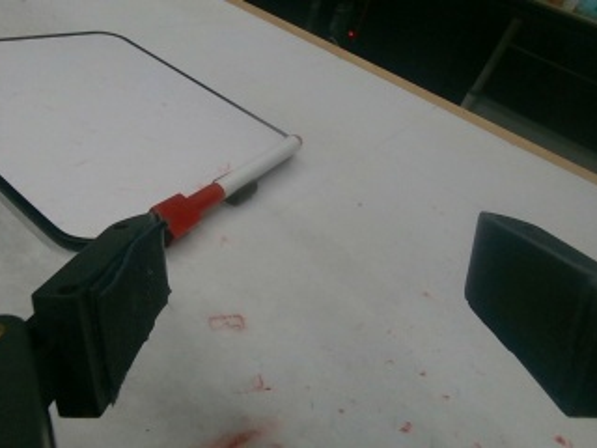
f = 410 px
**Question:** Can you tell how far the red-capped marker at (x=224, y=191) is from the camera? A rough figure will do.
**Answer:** 20 cm

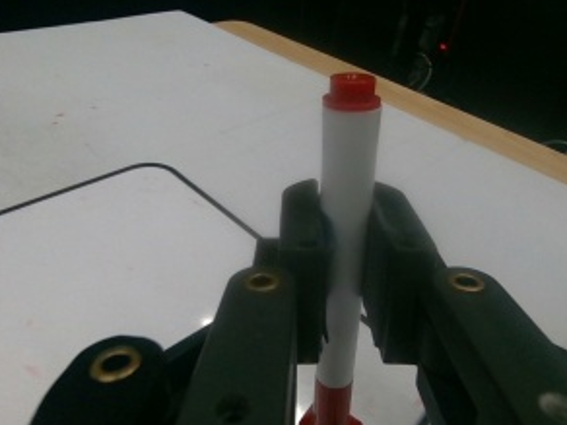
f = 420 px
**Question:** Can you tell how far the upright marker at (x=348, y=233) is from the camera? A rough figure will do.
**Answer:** 9 cm

